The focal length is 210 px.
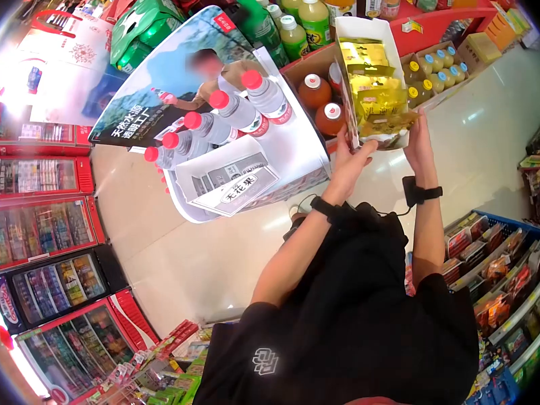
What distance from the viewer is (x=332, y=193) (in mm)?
348

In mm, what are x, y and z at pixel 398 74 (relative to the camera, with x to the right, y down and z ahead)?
(244, -239, 278)

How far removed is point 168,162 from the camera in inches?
18.16

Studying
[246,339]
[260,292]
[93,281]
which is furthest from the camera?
[93,281]

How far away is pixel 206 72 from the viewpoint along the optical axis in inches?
11.04

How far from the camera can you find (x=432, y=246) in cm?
31.7

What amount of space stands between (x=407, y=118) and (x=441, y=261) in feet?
0.995

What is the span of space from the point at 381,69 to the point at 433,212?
0.306m

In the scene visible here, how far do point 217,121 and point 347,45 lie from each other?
342 mm

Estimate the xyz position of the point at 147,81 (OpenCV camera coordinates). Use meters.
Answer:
(-0.185, -0.182, 0.233)

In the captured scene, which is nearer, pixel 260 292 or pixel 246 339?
pixel 246 339

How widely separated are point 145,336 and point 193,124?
278.5 centimetres

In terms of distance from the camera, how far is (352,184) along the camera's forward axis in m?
0.341

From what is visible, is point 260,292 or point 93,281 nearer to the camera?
point 260,292

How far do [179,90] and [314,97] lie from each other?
32.2cm

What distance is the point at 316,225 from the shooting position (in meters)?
0.357

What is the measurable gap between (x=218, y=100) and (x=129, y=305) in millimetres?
2912

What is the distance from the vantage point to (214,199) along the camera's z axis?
0.419 metres

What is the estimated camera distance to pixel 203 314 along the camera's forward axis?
1.838 m

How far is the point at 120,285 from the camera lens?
210.0cm

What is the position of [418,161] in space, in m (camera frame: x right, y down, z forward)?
(0.299, -0.081, 0.333)

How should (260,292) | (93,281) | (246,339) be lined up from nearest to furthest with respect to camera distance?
(246,339)
(260,292)
(93,281)
